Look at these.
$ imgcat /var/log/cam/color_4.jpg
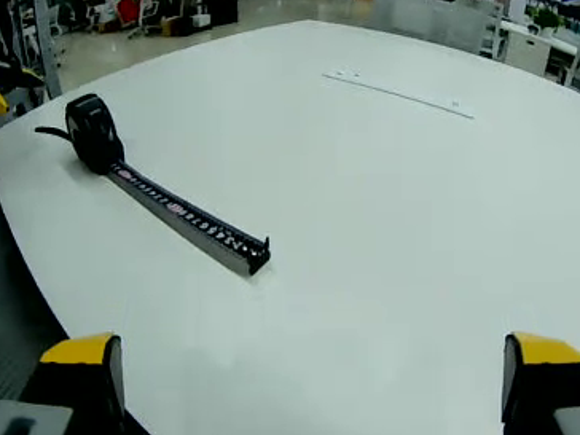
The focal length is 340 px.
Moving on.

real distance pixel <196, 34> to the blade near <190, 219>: 4.557 metres.
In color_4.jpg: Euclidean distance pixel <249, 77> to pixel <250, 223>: 0.412 metres.
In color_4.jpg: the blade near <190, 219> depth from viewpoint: 0.289 metres.
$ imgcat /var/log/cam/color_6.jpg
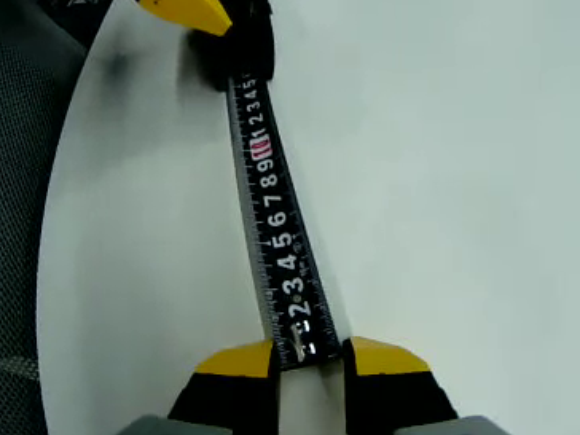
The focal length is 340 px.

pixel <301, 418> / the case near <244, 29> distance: 0.191 metres.
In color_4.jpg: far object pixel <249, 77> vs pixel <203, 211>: Pixel <249, 77>.
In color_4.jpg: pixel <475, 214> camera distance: 0.308 metres.
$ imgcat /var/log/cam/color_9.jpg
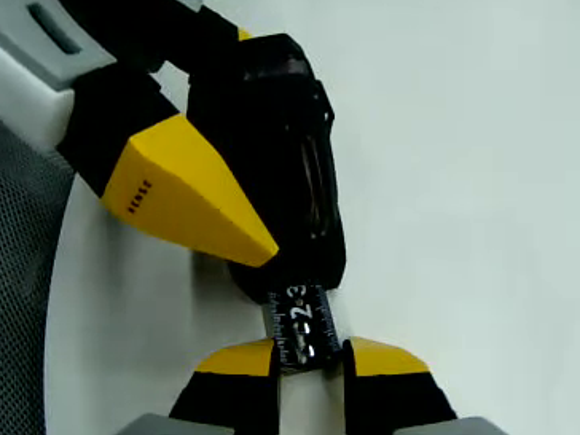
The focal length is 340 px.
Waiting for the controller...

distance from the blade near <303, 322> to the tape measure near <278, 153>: 0.062 metres.
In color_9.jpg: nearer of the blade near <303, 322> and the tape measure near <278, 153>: The tape measure.
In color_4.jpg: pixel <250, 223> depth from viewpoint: 0.301 metres.
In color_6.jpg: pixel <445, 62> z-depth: 0.194 metres.
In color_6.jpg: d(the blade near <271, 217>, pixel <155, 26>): 0.235 metres.
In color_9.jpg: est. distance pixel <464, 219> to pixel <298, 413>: 0.117 metres.
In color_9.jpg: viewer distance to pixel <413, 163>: 0.172 metres.
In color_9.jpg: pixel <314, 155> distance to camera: 0.100 metres.
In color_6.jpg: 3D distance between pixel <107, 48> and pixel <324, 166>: 0.240 metres.
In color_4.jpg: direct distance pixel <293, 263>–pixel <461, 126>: 0.372 metres.
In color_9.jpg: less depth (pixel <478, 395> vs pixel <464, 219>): Pixel <478, 395>.
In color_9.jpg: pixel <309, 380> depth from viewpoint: 0.122 metres.
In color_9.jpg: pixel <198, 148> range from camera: 0.086 metres.
